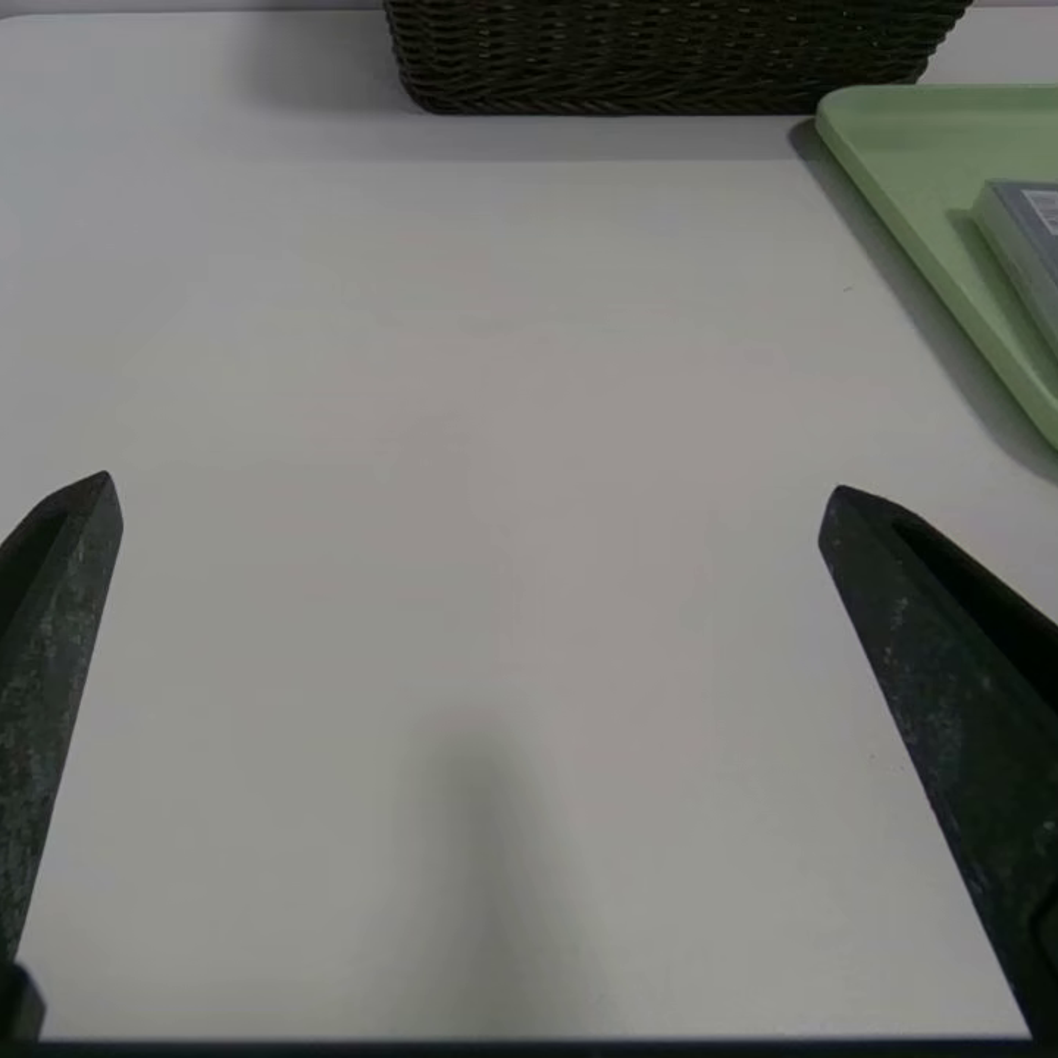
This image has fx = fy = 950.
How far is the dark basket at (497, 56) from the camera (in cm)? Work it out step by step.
Real size ~ 23.6 cm
Edges: (397, 57), (929, 57)
Size in the image = 929 - 397 = 532 px
Depth = focal length * real size / size in the image = 950 * 23.6 / 532 = 42.1 cm
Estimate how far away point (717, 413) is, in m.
0.28
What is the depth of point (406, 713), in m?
0.21
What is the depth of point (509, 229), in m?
0.36
